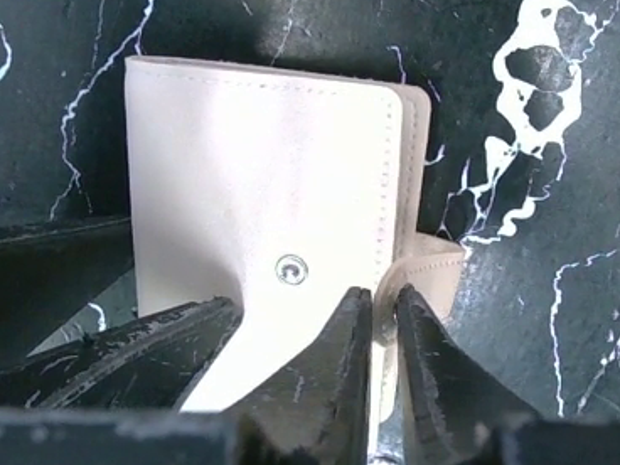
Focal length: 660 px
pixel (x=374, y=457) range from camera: 21.9 centimetres.
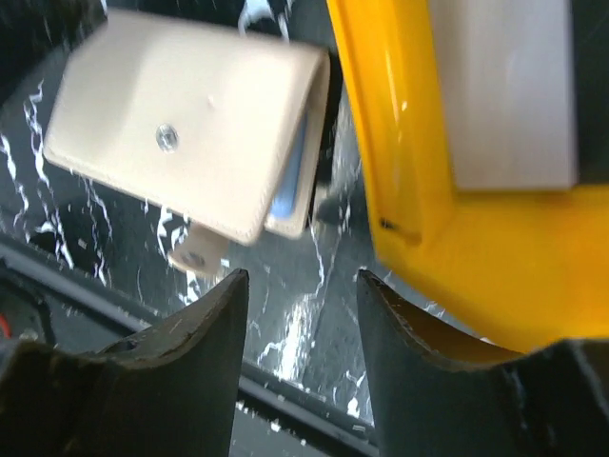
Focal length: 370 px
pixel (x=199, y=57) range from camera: 14.4 centimetres.
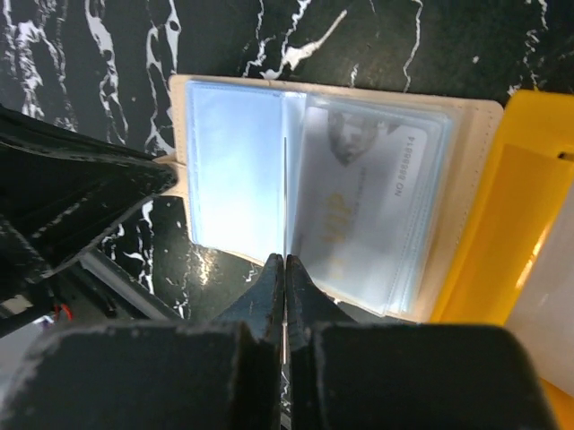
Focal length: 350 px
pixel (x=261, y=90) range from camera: 16.3 centimetres.
